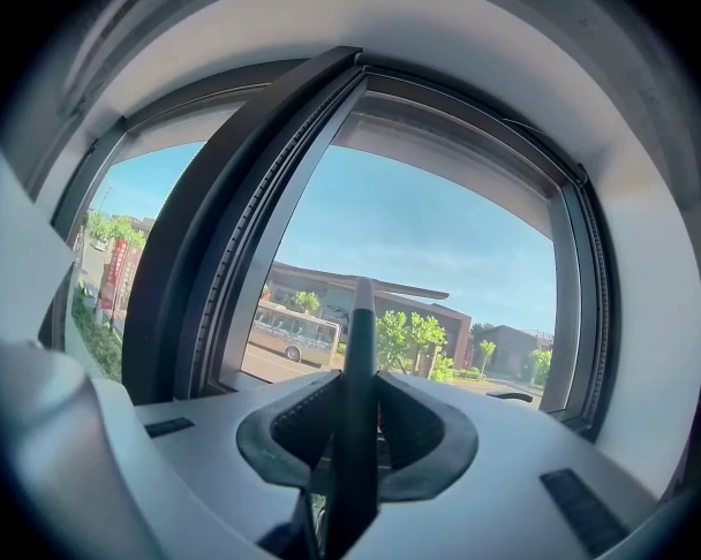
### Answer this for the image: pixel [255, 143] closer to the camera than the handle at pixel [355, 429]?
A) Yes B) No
B

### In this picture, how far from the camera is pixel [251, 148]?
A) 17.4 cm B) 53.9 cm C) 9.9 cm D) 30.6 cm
A

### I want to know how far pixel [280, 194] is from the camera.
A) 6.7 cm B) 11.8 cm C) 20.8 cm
C

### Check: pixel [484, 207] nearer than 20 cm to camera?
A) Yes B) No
B

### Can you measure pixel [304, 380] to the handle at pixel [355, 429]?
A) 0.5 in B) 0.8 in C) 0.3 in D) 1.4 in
D

